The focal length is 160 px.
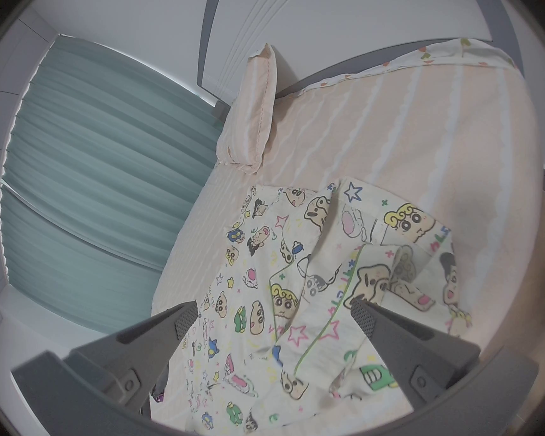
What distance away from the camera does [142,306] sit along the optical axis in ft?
5.009

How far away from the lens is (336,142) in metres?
0.276

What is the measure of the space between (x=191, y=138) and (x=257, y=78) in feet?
3.903

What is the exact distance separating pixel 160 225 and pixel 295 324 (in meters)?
1.723

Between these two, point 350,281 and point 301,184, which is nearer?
point 350,281

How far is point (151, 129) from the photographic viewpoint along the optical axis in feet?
3.774

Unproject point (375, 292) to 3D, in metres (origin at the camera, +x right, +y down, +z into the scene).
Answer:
(0.091, 0.065, 0.123)

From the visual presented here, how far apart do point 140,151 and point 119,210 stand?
0.590 metres

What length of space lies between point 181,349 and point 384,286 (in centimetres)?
60.1

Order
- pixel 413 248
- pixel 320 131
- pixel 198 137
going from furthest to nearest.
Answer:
1. pixel 198 137
2. pixel 320 131
3. pixel 413 248

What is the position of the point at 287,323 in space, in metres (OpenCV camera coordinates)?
(0.020, 0.136, 0.188)

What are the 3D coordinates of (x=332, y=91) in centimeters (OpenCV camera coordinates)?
(15.8, -32.9, 35.1)

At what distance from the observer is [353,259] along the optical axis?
159 mm

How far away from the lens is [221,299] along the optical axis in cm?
33.0

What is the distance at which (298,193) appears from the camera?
275 mm

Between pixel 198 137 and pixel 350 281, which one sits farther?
pixel 198 137

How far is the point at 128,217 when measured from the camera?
4.158ft

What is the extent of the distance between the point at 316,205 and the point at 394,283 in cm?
12.8

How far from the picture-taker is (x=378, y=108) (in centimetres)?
22.4

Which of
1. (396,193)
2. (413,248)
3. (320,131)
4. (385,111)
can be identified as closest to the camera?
(413,248)

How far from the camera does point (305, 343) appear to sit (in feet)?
0.450

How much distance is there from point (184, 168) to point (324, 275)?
1604 mm

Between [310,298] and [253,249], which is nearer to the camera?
[310,298]
